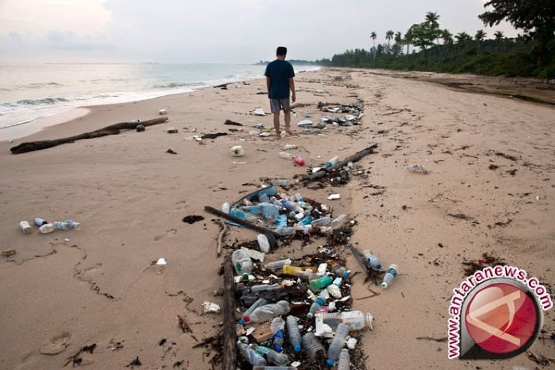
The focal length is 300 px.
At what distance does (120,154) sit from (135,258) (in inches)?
151

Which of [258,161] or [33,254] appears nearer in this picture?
[33,254]

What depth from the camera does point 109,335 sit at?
2.15 meters

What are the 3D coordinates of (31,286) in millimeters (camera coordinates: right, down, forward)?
(-2115, 869, 2559)

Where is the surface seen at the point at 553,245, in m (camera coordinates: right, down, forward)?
(2.43, 0.53, 2.62)

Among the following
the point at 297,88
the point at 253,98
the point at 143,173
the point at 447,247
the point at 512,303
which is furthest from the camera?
the point at 297,88

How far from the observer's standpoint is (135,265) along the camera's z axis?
286 centimetres

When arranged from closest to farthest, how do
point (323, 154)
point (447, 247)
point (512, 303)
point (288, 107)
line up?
point (512, 303), point (447, 247), point (323, 154), point (288, 107)

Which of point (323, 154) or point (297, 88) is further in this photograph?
point (297, 88)

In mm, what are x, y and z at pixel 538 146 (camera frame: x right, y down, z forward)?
(4424, -654, 5039)

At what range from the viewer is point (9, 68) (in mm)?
45938

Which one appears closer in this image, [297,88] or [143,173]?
[143,173]

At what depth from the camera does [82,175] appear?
485 cm

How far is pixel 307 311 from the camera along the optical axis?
240cm

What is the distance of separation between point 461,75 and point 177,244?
33.6m

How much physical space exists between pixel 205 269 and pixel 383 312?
5.32 ft

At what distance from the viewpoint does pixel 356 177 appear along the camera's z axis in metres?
4.99

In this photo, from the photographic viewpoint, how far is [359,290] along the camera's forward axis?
254 cm

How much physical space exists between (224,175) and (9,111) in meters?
12.5

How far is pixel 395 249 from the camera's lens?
9.79ft

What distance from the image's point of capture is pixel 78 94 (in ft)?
60.6

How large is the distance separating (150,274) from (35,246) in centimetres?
139

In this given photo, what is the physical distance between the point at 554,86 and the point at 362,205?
17803 mm
